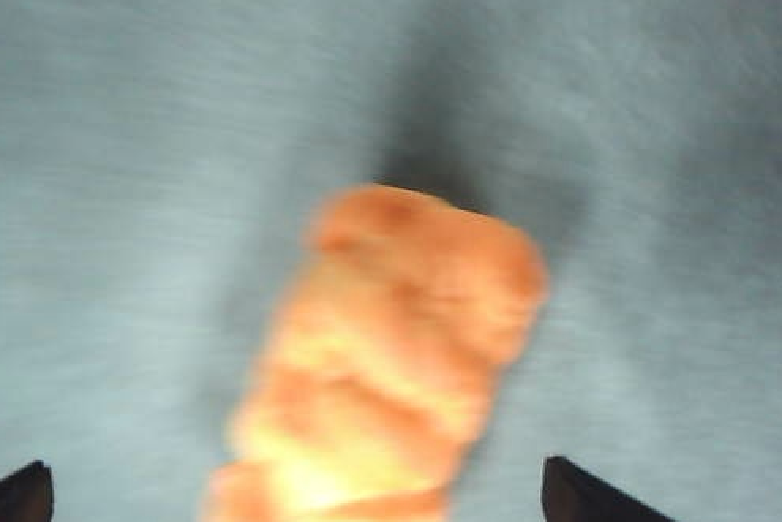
Is the bread at (370,399) leftward or rightward of the gripper?
Right.
How far does the hand need to go straight ahead to be even with the bread at (370,399) in cm? A rough figure will do.
Approx. 4 centimetres.
